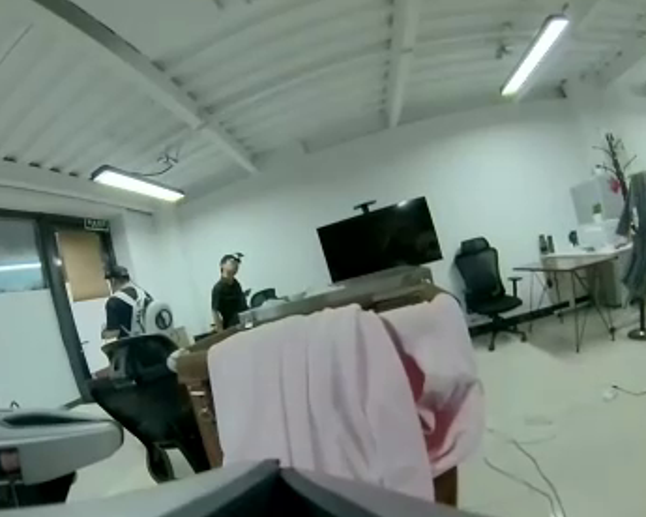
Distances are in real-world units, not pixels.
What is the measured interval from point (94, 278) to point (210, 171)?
79.16 inches

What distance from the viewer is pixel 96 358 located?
7.772 feet

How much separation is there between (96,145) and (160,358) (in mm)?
2508

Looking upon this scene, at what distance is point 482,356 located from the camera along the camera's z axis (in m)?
2.571

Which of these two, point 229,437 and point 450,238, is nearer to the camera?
point 229,437

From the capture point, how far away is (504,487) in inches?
37.58

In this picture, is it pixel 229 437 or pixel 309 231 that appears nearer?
pixel 229 437

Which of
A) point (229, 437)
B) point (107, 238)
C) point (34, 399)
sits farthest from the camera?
point (107, 238)

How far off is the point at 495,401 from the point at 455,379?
2.024m

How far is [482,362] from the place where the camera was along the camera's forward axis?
243.5 centimetres

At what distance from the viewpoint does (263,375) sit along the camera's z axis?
0.281m

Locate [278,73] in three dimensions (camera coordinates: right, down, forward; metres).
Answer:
(-0.341, -1.625, 2.334)

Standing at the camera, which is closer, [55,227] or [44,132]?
[44,132]

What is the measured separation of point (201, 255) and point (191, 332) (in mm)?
1106

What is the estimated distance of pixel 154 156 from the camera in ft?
9.120

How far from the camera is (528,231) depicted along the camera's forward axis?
3.260 meters

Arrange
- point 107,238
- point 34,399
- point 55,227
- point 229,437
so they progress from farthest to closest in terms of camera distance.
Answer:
point 107,238 → point 55,227 → point 34,399 → point 229,437

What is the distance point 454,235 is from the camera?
3373mm

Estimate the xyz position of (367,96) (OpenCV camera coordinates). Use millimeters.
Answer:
(523, -1795, 3069)

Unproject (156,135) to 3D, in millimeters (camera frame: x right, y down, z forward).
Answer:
(-1584, -1285, 2490)

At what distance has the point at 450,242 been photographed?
3.373 meters

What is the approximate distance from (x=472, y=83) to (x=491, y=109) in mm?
479

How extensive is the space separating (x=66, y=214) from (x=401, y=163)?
399.9 cm
